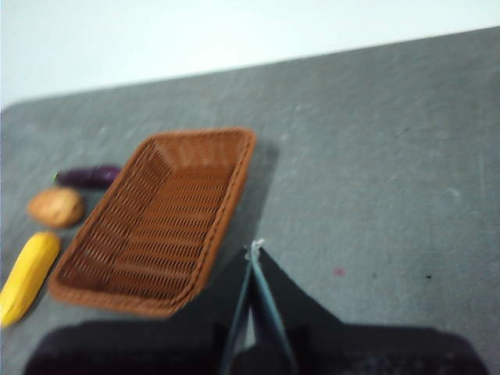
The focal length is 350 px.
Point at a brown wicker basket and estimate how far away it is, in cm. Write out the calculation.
Location: (139, 257)
Edges: (108, 308), (229, 128)
Apparent span = √((229 - 108)² + (308 - 128)²) = 217 px
Real span ≈ 27.8 cm
Distance from the camera = focal length · real span / apparent span = 350 · 27.8 / 217 = 44.8 cm
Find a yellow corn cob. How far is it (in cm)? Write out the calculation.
Location: (41, 250)
Edges: (11, 271), (40, 286)
Apparent span = √((40 - 11)² + (286 - 271)²) = 33 px
Real span ≈ 4.0 cm
Distance from the camera = focal length · real span / apparent span = 350 · 4.0 / 33 = 42.4 cm
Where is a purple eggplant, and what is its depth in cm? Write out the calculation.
Location: (94, 177)
Edges: (87, 167), (87, 187)
Apparent span = 187 - 167 = 20 px
Real span ≈ 3.3 cm
Distance from the camera = focal length · real span / apparent span = 350 · 3.3 / 20 = 57.8 cm
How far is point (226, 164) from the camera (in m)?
0.54
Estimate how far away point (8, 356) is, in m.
0.41
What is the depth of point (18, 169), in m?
0.70
